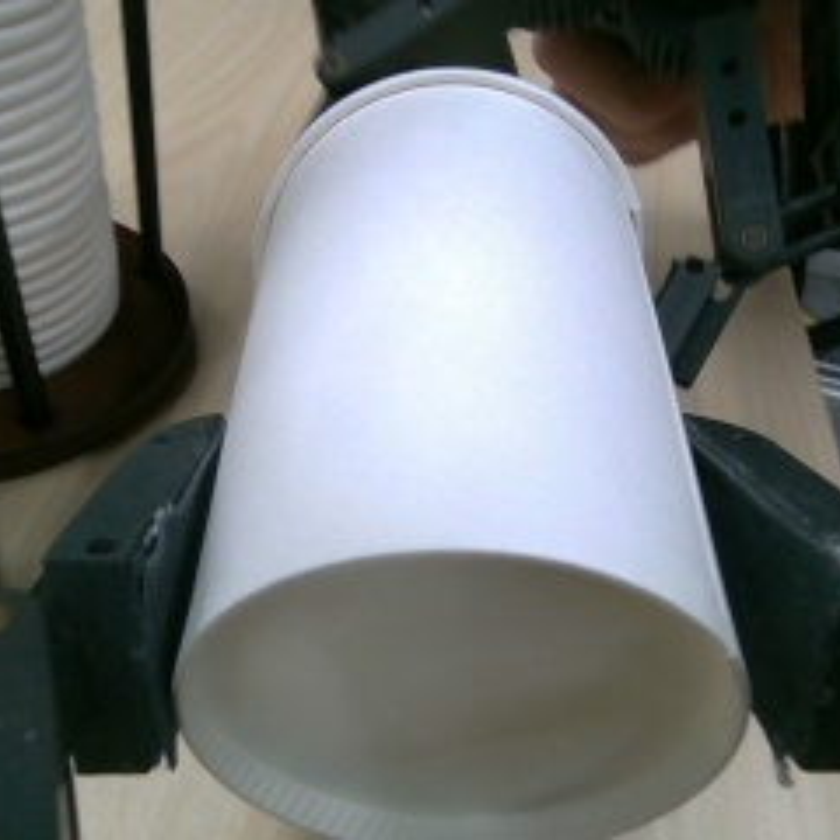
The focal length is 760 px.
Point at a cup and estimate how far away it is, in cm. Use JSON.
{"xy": [456, 509], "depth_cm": 6.0}
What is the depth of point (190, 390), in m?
0.218
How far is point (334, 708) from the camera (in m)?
0.073
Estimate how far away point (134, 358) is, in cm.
20.7
